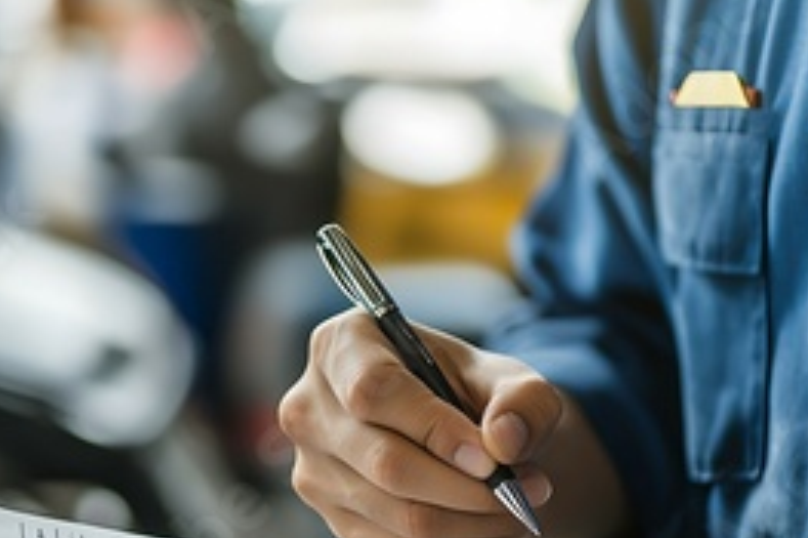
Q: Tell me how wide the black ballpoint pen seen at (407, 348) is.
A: ~0.9 centimeters
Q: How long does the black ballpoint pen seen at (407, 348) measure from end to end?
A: ~14.1 centimeters
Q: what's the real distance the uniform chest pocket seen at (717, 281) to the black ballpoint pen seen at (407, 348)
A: ~12.8 centimeters
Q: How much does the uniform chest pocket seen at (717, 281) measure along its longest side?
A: ~14.2 centimeters
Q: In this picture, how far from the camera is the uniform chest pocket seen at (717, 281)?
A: ~101.6 centimeters
